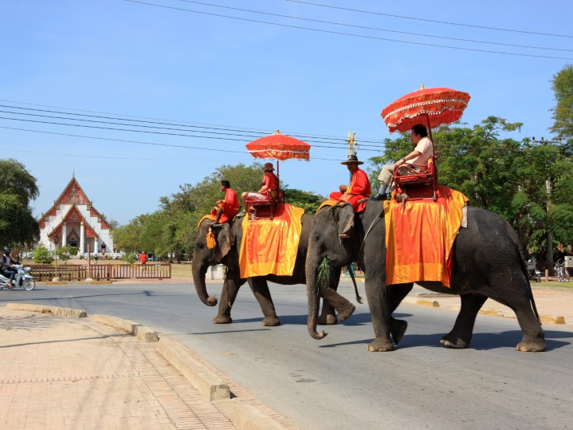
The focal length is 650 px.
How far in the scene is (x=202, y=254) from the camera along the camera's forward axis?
1270cm

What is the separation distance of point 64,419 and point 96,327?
7298mm

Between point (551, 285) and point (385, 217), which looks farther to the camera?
point (551, 285)

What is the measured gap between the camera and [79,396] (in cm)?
654

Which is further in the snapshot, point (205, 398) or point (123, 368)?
point (123, 368)

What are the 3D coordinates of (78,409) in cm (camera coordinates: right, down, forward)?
(-194, 181, 599)

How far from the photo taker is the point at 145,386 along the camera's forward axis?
279 inches

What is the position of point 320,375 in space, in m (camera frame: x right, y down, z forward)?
(0.39, 1.84, 7.41)

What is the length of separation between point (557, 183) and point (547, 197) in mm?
985

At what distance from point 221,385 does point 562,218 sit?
99.0 feet

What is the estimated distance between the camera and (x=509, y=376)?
6923mm

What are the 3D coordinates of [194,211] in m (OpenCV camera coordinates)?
(-10.09, -0.35, 70.34)

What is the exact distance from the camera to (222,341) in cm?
1056

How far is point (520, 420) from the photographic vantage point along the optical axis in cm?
529

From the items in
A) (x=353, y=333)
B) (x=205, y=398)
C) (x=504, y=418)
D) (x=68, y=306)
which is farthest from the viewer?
(x=68, y=306)

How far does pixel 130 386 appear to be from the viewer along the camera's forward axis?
7.08 metres

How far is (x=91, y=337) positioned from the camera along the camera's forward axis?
431 inches

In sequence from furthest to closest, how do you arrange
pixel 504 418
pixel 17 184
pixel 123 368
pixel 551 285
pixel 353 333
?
pixel 17 184
pixel 551 285
pixel 353 333
pixel 123 368
pixel 504 418

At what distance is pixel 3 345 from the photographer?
396 inches

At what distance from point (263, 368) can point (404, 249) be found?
2458 mm

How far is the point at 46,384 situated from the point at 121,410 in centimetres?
157

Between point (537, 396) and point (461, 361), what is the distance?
74.1 inches

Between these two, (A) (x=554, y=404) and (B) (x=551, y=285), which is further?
(B) (x=551, y=285)
